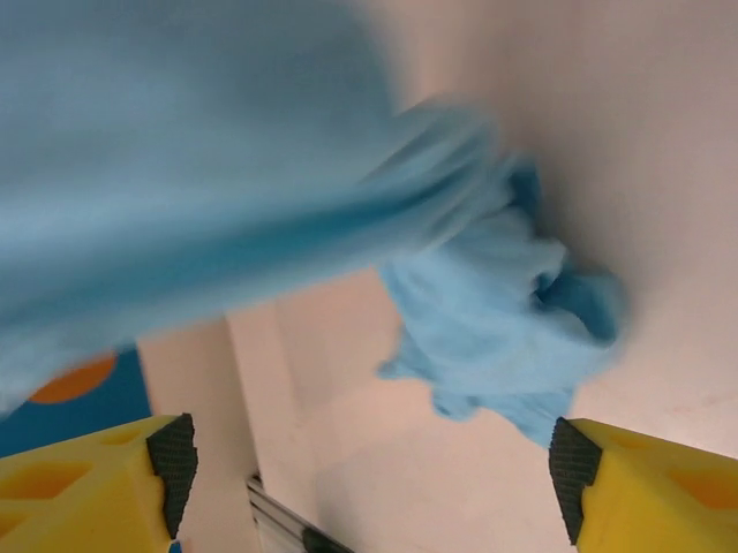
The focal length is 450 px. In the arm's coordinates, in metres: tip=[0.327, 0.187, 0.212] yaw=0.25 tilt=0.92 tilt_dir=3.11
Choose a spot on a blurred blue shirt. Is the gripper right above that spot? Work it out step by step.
Blurred blue shirt: pixel (496, 300)
Going straight down, the gripper lands at: (700, 284)
Error right in the picture: about -0.067 m
Error up in the picture: about -0.010 m
Picture right, in the arm's axes = (cos(yaw), sin(yaw)) = (cos(0.25), sin(0.25)) = (0.969, 0.247)
Picture up, in the arm's axes = (-sin(yaw), cos(yaw)) = (-0.247, 0.969)
Move = error right * picture right + error up * picture up = -0.067 * (0.969, 0.247) + (-0.010) * (-0.247, 0.969) = (-0.062, -0.026) m
New position = tip + move = (0.327, 0.187) + (-0.062, -0.026) = (0.265, 0.161) m
Distance to move = sqrt((-0.062)^2 + (-0.026)^2) = 0.067 m
Lined up (within 0.02 m)? 0.067 >= 0.02, so no
